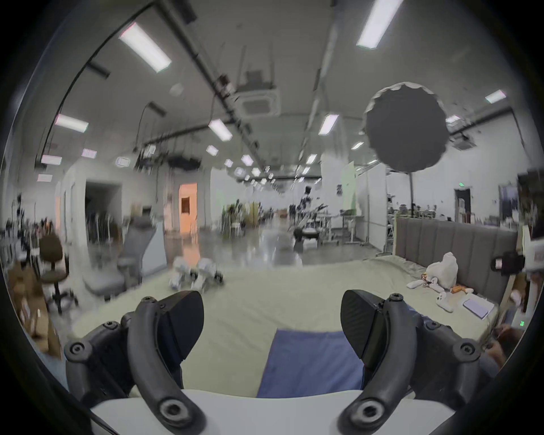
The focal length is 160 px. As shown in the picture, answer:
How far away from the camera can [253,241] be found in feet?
15.908

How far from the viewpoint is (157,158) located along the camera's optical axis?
19.794 feet

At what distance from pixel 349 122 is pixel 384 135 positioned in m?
6.823

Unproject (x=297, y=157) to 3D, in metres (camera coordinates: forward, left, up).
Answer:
(8.103, -1.313, 3.242)

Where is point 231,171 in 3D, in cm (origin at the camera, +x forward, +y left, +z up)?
(789.8, 212.0, 241.1)

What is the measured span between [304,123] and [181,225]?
7.566 m

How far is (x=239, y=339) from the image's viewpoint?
0.468 metres

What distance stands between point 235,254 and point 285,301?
2956 mm

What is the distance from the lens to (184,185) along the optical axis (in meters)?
6.967

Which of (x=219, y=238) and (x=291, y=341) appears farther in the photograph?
(x=219, y=238)

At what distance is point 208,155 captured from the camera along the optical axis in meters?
7.384

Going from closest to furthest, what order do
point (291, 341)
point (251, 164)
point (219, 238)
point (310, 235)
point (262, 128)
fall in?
point (291, 341) < point (310, 235) < point (219, 238) < point (262, 128) < point (251, 164)

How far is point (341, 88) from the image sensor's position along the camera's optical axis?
414.7 cm

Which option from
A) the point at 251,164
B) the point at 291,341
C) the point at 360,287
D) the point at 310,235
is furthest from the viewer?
the point at 251,164

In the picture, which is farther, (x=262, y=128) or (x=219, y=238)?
(x=262, y=128)

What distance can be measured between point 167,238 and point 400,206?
1207.4 centimetres

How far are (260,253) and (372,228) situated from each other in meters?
2.627

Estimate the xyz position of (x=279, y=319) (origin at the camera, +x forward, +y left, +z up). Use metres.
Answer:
(0.595, -0.029, -0.432)

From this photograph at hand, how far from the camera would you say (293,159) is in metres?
8.184

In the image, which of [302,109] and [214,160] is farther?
[214,160]

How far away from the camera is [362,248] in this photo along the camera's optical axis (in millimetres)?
3274

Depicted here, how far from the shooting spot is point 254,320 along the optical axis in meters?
0.592

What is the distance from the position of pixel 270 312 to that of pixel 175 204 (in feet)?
25.694
